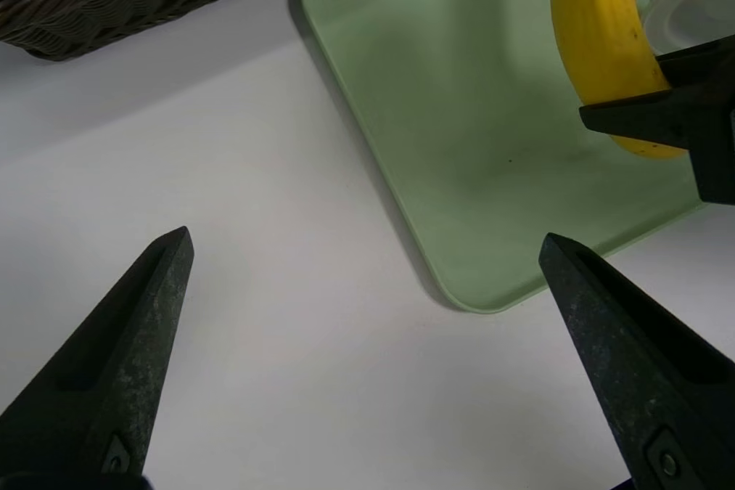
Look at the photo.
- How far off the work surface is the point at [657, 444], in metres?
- Its height is 0.228m.
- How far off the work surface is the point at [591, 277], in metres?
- It's 0.208m up.
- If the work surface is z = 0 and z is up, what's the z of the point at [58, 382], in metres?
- Its height is 0.226m.
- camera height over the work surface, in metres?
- The camera is at 0.305m.
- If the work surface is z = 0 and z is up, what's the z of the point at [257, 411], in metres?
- It's 0.000m up.
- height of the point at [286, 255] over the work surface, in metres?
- It's 0.000m up.
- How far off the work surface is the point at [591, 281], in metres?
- It's 0.210m up.
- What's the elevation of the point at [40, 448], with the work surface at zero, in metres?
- Its height is 0.237m.
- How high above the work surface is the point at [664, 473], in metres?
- Its height is 0.229m.
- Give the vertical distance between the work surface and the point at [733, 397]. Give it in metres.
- It's 0.237m up.
